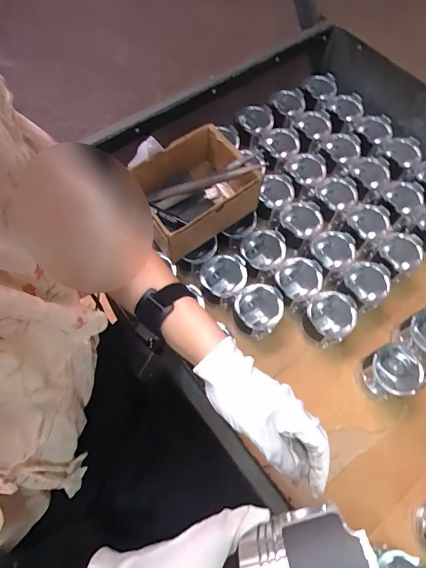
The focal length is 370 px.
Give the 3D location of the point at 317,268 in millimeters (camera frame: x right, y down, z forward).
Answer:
(186, -28, 665)

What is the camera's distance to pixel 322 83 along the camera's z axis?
878 millimetres

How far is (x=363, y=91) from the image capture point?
840 millimetres

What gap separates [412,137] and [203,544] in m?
0.854

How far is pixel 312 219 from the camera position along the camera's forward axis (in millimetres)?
730

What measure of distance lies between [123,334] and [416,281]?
61.4 cm

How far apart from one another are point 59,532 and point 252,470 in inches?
8.97

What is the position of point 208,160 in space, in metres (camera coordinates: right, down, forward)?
(-0.008, -0.239, 0.728)

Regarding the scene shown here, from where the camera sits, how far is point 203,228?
0.626 m

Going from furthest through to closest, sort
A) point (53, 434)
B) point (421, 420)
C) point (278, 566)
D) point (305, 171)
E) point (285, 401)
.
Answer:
point (305, 171), point (421, 420), point (285, 401), point (53, 434), point (278, 566)

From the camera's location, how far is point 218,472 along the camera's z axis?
0.442 meters

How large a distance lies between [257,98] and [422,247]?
18.16 inches

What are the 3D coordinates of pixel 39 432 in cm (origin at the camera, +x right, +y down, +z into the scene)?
(-12.2, 10.4, 26.6)

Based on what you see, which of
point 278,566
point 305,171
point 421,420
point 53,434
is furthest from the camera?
point 305,171

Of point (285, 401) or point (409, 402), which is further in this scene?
point (409, 402)

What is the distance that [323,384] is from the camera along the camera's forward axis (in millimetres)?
670

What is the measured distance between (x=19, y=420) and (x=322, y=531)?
22.1 cm

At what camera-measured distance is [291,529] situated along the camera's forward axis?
26.7 centimetres

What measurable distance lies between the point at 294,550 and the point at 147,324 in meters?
0.232

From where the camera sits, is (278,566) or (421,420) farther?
(421,420)

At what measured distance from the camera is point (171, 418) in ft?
1.534

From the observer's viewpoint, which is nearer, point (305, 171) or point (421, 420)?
point (421, 420)

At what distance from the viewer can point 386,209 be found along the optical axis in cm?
72.2
